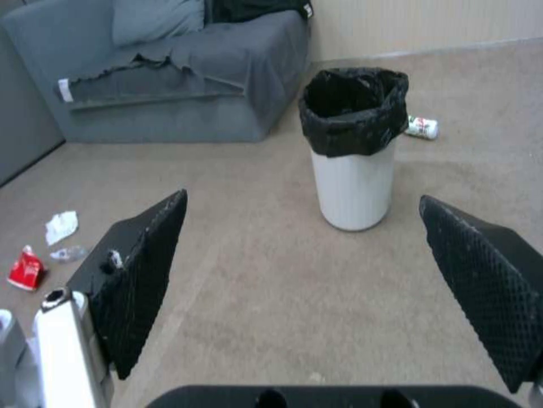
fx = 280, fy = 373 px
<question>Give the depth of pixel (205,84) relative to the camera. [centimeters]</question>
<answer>111</answer>
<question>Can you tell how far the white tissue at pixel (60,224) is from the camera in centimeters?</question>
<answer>108</answer>
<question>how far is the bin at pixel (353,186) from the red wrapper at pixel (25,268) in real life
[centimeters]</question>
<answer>105</answer>
